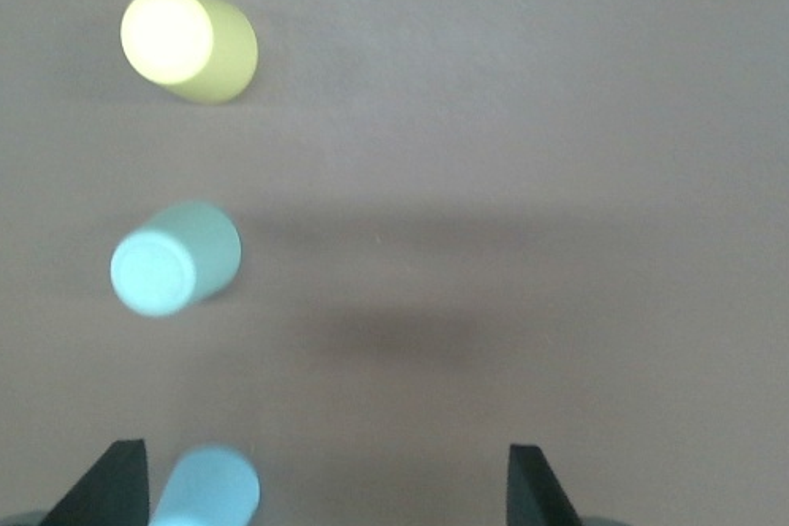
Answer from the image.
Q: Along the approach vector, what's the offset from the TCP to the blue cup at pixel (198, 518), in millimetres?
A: 243 mm.
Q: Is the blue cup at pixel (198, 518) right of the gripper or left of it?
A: Left.
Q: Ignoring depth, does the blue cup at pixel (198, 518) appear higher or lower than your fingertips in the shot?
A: Lower.
